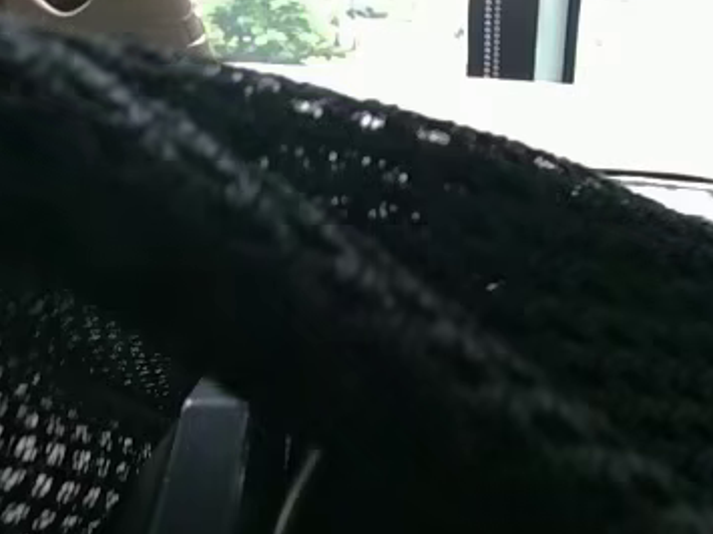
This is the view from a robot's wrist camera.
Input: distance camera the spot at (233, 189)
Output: 5.1 cm.
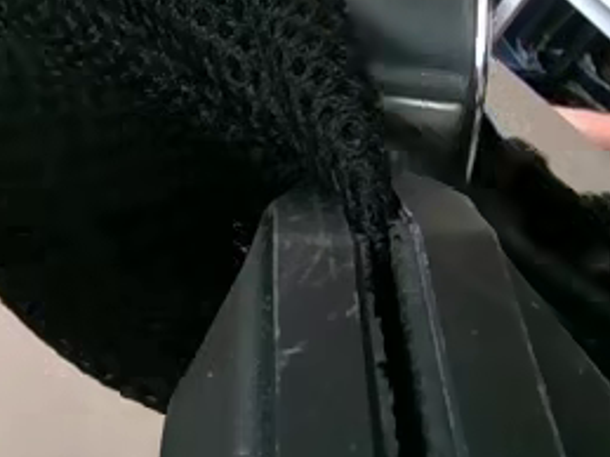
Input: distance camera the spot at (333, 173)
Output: 8.7 cm.
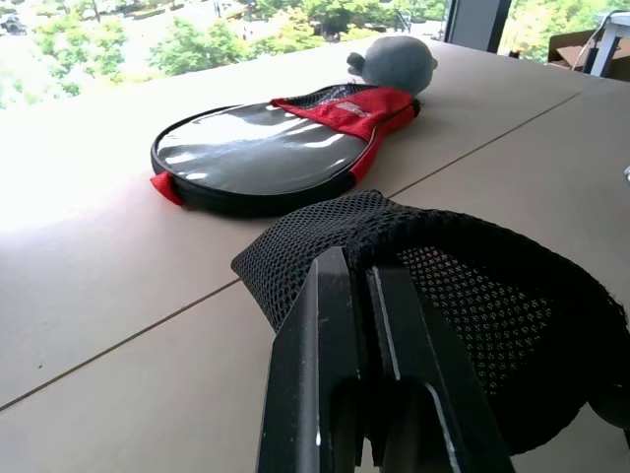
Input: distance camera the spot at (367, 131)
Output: 33.2 cm.
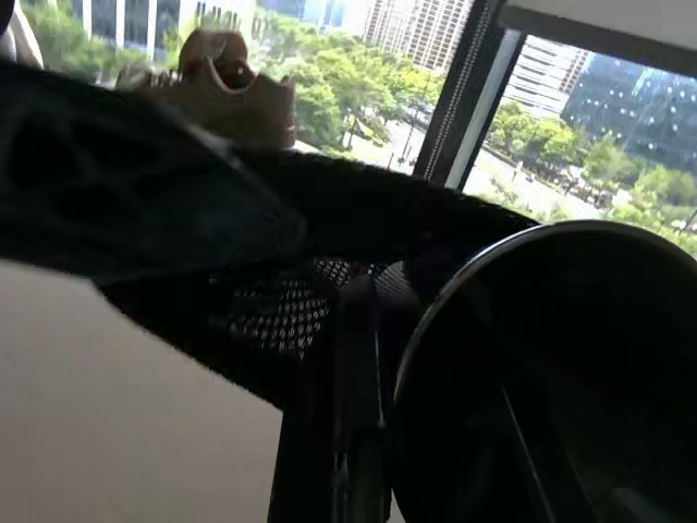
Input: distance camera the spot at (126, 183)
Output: 6.4 cm.
